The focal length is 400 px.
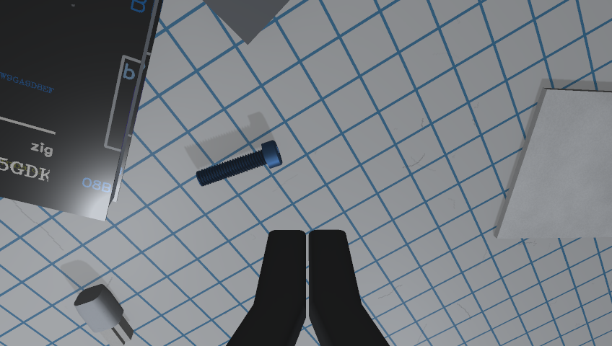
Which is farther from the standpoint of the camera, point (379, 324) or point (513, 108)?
point (379, 324)

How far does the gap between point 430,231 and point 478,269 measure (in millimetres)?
47

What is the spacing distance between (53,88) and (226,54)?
67 millimetres

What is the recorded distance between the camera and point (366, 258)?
22.9 centimetres

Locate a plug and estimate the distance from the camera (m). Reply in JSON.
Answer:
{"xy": [104, 314], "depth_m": 0.206}

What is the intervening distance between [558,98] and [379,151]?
91 mm

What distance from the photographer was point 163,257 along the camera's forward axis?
0.693 ft

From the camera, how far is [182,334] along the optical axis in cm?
23.7

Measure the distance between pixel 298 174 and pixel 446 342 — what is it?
166 millimetres

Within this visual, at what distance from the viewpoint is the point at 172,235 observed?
0.206 metres

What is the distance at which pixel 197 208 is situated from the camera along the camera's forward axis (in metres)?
0.201

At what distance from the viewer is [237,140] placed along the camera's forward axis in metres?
0.188

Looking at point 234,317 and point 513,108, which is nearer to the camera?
point 513,108

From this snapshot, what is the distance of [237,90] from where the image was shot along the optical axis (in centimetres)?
17.8

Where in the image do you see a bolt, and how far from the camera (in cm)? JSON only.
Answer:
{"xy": [242, 164], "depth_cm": 18.3}

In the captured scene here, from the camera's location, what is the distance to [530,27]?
182 millimetres

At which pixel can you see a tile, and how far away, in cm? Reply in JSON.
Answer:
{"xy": [563, 169], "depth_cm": 21.5}

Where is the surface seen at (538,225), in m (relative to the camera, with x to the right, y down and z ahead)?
(0.134, 0.030, 0.230)

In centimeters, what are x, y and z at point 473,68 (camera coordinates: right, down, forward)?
(7.9, -4.9, 18.7)

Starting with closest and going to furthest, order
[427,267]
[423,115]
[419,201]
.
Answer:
[423,115] → [419,201] → [427,267]
